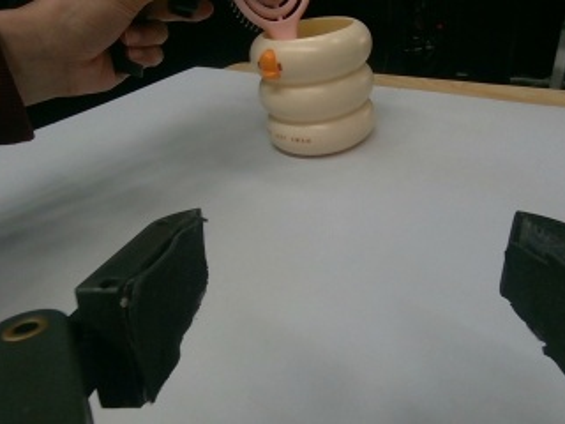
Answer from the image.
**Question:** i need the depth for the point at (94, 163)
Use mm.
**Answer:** Roughly 419 mm from the viewpoint.

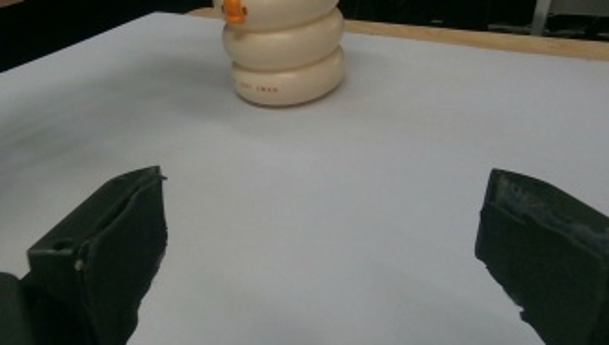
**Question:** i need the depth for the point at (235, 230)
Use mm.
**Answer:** Roughly 230 mm from the viewpoint.

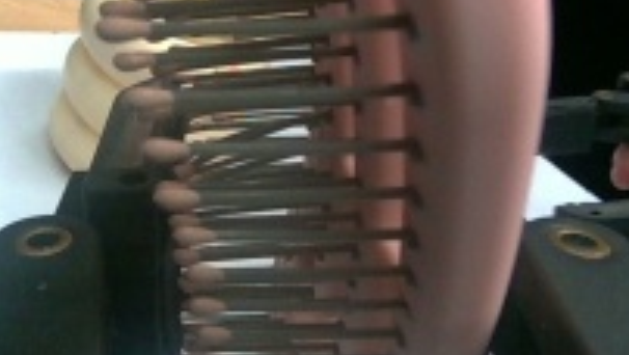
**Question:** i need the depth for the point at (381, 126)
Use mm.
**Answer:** Roughly 65 mm from the viewpoint.

